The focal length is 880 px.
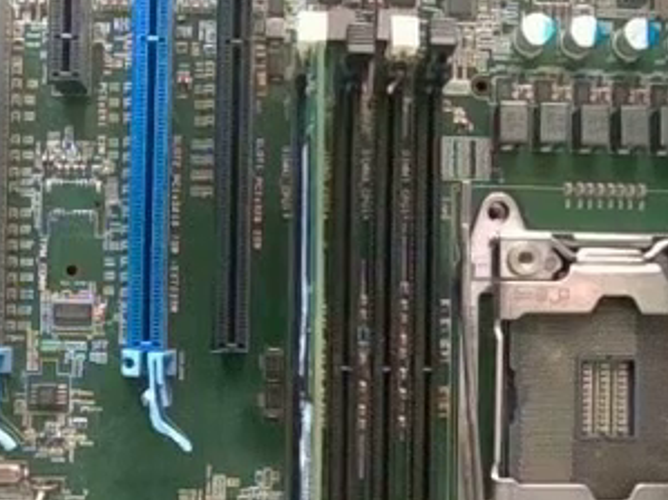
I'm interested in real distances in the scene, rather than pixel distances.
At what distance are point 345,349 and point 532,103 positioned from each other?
0.265 feet

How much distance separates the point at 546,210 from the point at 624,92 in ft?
0.12

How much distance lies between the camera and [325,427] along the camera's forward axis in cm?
21.9

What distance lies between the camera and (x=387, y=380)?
0.22 metres

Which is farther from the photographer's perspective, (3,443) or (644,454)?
(644,454)

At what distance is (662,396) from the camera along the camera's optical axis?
23.0 cm

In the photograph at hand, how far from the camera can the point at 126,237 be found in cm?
22.2

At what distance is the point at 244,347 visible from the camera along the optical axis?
8.53 inches

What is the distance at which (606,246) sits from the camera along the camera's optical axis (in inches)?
9.09

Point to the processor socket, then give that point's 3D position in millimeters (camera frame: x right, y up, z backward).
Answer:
(608, 385), at (71, -35, -229)

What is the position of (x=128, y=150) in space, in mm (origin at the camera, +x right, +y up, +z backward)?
(-52, 25, -224)

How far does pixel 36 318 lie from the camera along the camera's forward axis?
8.55 inches

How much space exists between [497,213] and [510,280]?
18 mm

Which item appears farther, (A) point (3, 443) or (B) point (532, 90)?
(B) point (532, 90)

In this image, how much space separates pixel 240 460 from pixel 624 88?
5.50 inches

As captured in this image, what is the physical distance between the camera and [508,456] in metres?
0.22

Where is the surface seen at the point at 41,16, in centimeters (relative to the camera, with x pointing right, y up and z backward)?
(-7.5, 5.9, -22.6)
